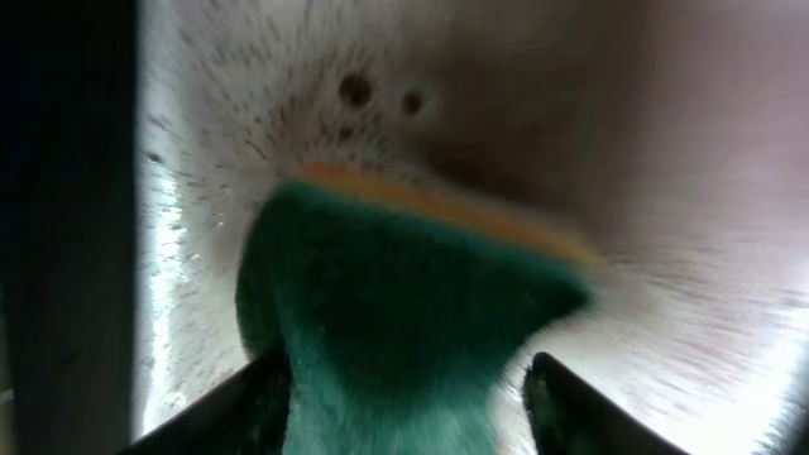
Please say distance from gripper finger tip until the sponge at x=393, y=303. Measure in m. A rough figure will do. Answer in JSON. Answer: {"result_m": 0.02}
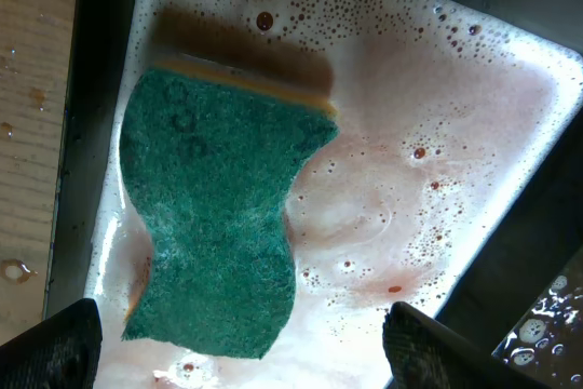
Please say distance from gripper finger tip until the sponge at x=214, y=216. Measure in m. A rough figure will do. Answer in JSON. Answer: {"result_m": 0.05}
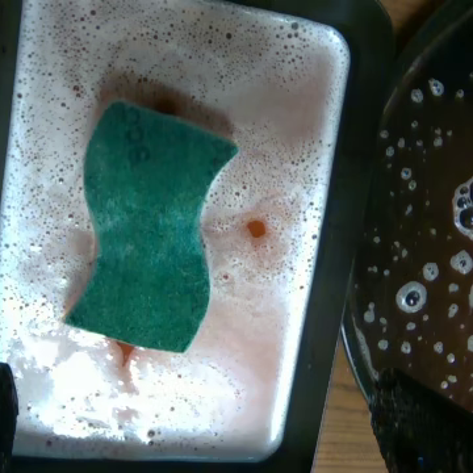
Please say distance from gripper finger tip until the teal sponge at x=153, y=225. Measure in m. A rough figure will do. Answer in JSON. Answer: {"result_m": 0.13}
